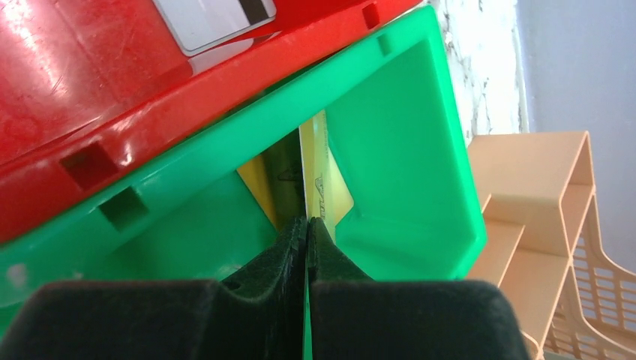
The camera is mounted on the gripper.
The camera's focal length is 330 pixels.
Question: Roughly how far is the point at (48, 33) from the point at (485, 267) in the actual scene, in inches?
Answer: roughly 11.0 inches

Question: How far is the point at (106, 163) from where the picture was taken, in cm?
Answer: roughly 6.1 centimetres

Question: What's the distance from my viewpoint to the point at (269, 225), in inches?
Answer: roughly 6.9 inches

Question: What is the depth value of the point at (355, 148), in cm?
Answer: roughly 18.2 centimetres

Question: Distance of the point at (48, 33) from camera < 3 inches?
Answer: no

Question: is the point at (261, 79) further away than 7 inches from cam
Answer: no

